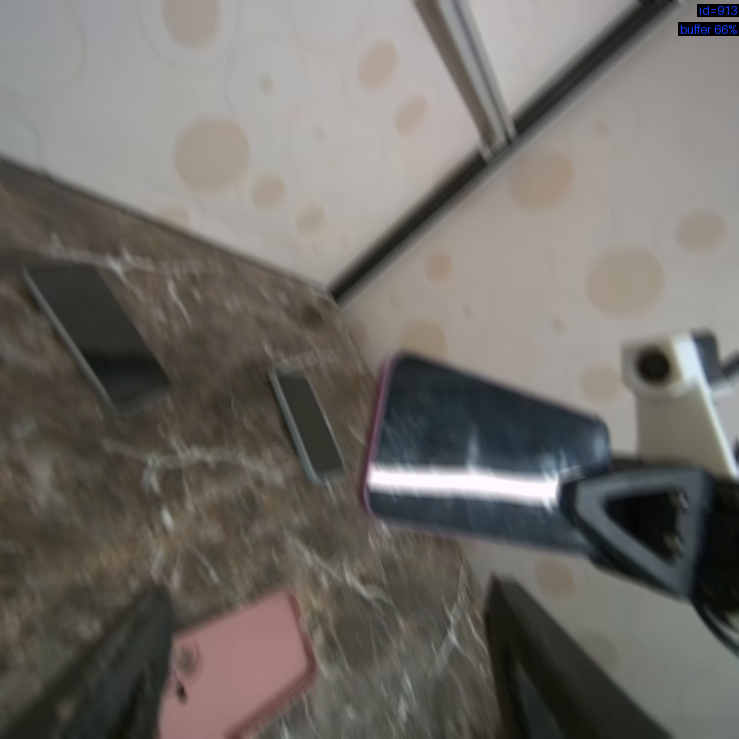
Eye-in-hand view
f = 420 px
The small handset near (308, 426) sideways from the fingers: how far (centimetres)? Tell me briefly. Close to 2.2 centimeters to the left.
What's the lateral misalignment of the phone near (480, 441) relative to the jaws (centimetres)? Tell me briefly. Best guess: 7.4 centimeters to the right.
